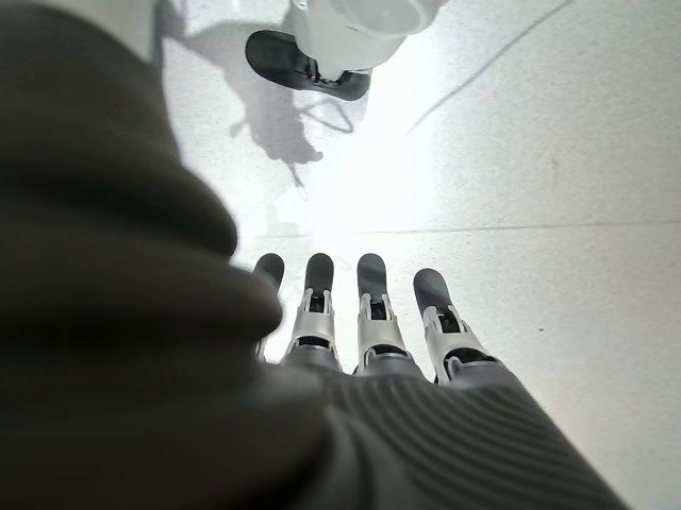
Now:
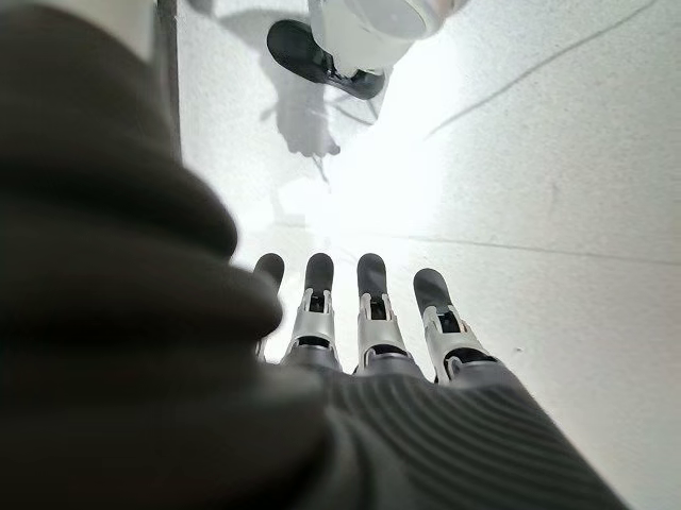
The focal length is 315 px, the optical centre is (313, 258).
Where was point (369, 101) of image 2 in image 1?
[355, 103]
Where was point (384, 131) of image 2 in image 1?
[371, 130]
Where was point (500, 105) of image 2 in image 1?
[488, 87]
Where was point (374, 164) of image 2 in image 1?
[369, 163]
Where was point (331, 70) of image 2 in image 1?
[315, 75]
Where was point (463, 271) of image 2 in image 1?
[474, 258]
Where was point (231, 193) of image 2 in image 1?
hidden
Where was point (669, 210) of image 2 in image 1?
[669, 169]
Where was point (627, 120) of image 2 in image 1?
[615, 85]
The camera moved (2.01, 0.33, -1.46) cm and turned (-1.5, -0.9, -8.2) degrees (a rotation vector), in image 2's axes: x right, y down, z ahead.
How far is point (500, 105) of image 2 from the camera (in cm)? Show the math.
Same point in image 1: (488, 87)
Lens distortion: small
With the camera's turn undone = (488, 87) rotated by (1.5, 0.9, 8.2) degrees = (521, 102)
Disparity in x = 521 - 500 = 21 px
Pixels from centre = 521 - 313 = 208 px
Depth = (focal length × move right - pixels from centre × move ahead) / disparity = (315 × 2.01 - 208 × (-1.46)) / 21 = (633.15 - (-303.68)) / 21 = 936.83 / 21 = 44.6 cm
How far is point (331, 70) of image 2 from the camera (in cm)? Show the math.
Same point in image 1: (315, 75)
Lens distortion: small
With the camera's turn undone = (315, 75) rotated by (1.5, 0.9, 8.2) degrees = (347, 66)
Disparity in x = 347 - 331 = 16 px
Pixels from centre = 347 - 313 = 34 px
Depth = (focal length × move right - pixels from centre × move ahead) / disparity = (315 × 2.01 - 34 × (-1.46)) / 16 = (633.15 - (-49.64)) / 16 = 682.79 / 16 = 42.7 cm
